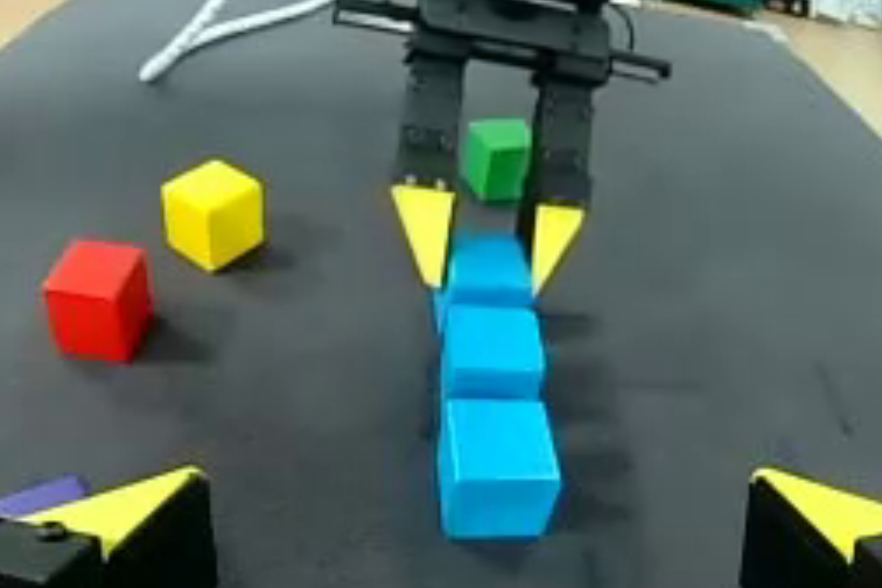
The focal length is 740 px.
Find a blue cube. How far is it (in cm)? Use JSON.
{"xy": [495, 449], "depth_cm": 19.7}
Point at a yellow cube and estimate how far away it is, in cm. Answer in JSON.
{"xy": [215, 204], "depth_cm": 27.3}
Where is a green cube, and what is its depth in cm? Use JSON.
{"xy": [495, 162], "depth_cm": 35.5}
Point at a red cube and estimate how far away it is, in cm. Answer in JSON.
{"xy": [99, 285], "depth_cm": 22.2}
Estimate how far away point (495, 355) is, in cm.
22.9
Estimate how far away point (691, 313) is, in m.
0.313
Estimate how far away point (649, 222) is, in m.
0.373
